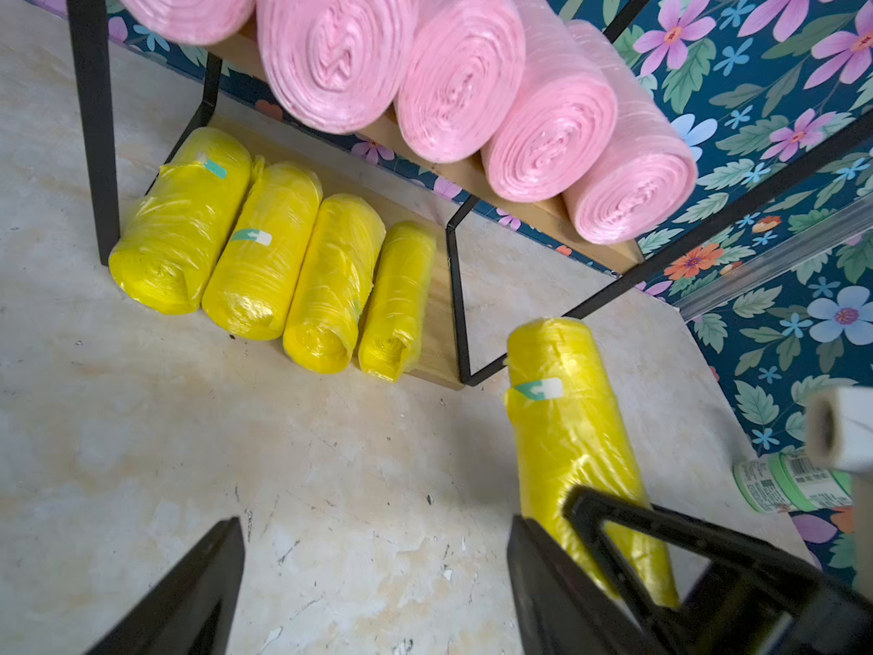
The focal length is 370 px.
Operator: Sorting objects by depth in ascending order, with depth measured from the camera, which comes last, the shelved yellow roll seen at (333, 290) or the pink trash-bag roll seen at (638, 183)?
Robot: The shelved yellow roll.
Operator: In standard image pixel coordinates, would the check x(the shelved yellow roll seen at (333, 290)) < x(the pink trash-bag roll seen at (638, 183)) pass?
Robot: Yes.
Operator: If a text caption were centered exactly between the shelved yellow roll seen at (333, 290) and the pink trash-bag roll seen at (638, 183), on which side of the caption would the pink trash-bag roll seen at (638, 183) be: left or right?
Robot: Right.
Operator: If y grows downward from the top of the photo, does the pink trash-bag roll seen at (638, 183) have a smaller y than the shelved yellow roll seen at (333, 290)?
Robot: Yes.
